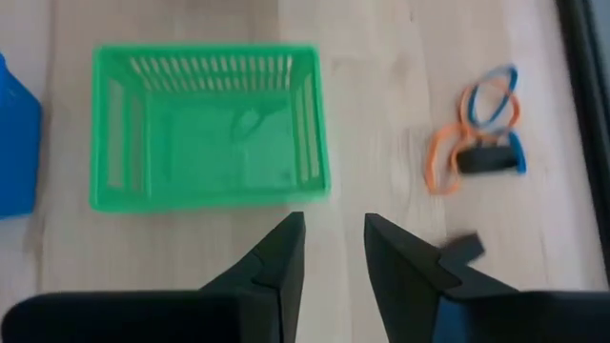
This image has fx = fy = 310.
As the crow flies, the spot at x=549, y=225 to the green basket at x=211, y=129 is 0.33 m.
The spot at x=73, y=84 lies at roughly 0.25 m from the camera.
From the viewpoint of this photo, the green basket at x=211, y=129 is 0.26 m away.
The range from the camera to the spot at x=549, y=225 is 0.29 m.
